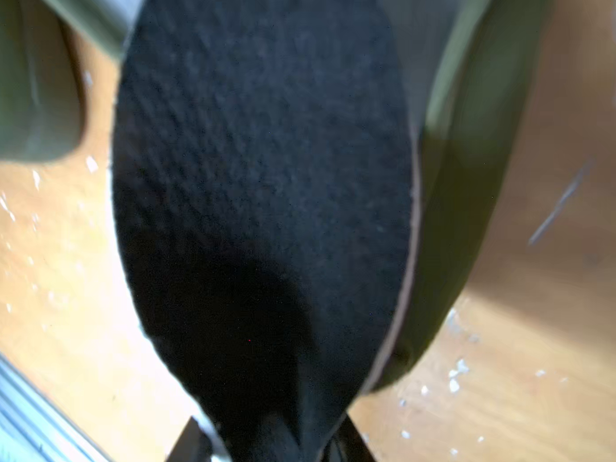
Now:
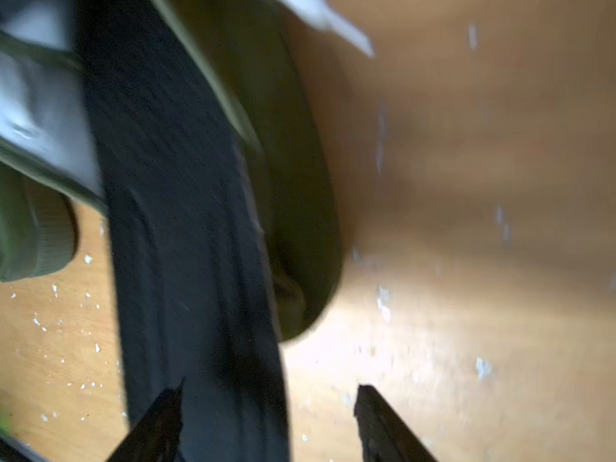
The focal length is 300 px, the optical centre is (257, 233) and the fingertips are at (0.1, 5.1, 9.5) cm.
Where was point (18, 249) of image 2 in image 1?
[5, 125]
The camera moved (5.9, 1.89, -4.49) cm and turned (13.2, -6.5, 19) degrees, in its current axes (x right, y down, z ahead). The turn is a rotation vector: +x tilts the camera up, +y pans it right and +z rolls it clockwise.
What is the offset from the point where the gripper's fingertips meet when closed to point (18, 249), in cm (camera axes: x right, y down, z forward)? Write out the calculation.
In image 1: (5, 125)
Lens distortion: small
Corrected for the turn = (5, 125) rotated by (-13.2, 6.5, -19) degrees = (55, 275)
Parallax in x = 55 − 18 = 37 px
Pixels from centre = 55 − 257 = -202 px
Depth = (focal length × move right − pixels from centre × move ahead) / parallax = (300 × 5.9 − (-202) × (-4.49)) / 37 = (1770 − 906.98) / 37 = 863.02 / 37 = 23.3 cm
Right of the camera ≈ -18.7 cm
Down from the camera ≈ 1.1 cm
Offset = (right, down, depth) − fingertips = (-18.7, 1.1, 23.3) − (0.1, 5.1, 9.5) = (-18.8, -4.0, 13.8) cm
Between the fingers? no
